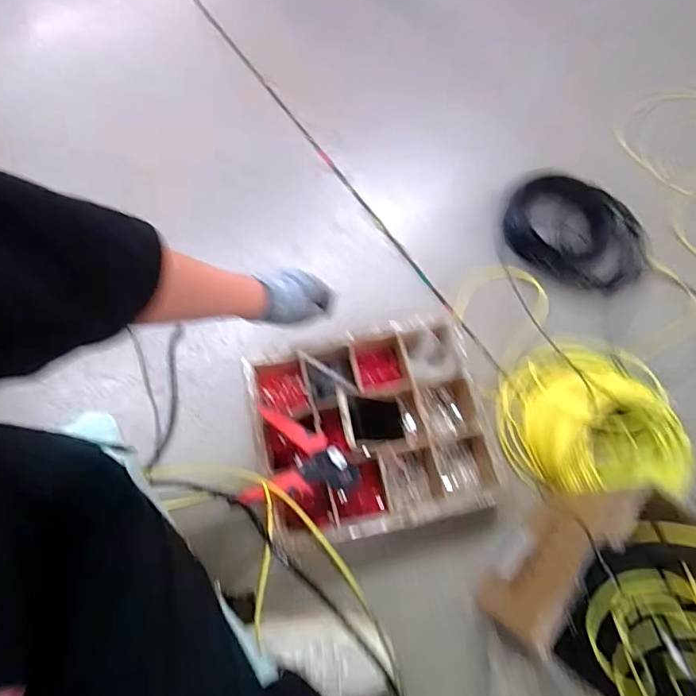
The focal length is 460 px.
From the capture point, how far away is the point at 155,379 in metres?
0.766

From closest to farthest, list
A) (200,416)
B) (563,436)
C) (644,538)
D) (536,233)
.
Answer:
1. (644,538)
2. (563,436)
3. (200,416)
4. (536,233)

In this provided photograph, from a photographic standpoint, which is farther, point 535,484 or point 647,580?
point 535,484

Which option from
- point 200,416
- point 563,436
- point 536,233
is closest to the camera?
point 563,436

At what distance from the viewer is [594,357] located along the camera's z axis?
75.5cm

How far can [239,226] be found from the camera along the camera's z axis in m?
0.914

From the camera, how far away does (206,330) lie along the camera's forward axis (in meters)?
0.787

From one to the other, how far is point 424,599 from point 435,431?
0.802 feet

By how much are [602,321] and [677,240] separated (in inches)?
10.73

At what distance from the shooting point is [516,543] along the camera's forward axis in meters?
0.709

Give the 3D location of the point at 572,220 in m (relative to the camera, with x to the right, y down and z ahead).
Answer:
(0.406, -0.231, 0.828)

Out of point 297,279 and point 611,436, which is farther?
point 611,436

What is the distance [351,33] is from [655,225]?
1.383 m

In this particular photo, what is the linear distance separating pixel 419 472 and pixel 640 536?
0.286 metres

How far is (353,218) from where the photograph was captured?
87.5cm

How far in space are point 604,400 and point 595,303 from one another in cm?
21.6

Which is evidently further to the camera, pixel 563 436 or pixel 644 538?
pixel 563 436

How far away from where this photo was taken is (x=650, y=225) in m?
0.912

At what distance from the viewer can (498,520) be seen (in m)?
0.730

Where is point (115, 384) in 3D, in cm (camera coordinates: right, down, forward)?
(-38.7, 6.0, 75.7)

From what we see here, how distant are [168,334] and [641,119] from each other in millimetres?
1046

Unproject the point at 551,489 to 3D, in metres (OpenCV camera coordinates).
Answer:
(0.301, 0.208, 0.680)

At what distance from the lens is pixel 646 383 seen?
0.704m
